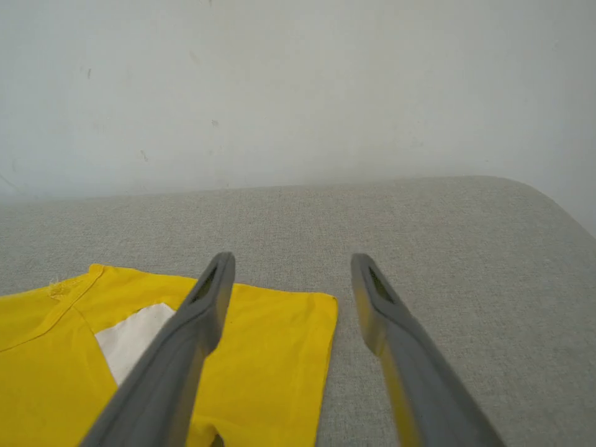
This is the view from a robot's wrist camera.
Tell me the distance between the camera and the surface at [297, 298]. (Unit: cm)
=> 24.4
Tell me how far into the scene the surface at [20, 277] sits, measured from the camera. (Unit: cm)
=> 27.8
Could you work out the distance between the surface at [307, 85] and the surface at [148, 372]? (Unit: cm)
=> 40.0
am i right that the surface at [368, 35] is further from camera than the surface at [228, 149]
=> No.
What's the camera's distance to the surface at [148, 372]? (Unit: cm)
=> 6.6
